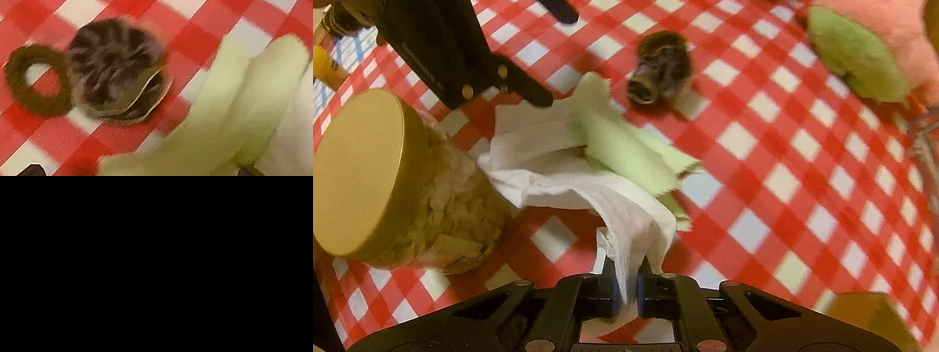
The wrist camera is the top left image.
width of the dark furry scrunchie located at <118, 71>? Round it. Reply in plain English. -> It measures about 6cm.
